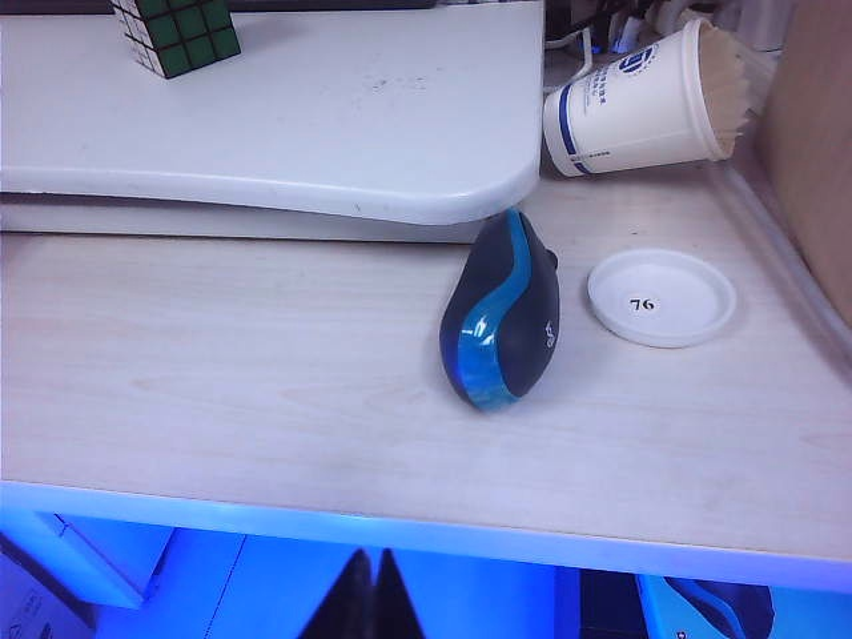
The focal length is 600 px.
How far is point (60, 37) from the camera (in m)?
0.494
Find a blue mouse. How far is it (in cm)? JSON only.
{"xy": [505, 316], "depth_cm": 23.4}
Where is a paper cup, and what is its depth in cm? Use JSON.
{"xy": [640, 95], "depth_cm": 32.5}
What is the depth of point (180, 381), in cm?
29.4
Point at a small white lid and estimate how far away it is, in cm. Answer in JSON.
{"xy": [662, 297], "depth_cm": 30.5}
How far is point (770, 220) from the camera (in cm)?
32.9
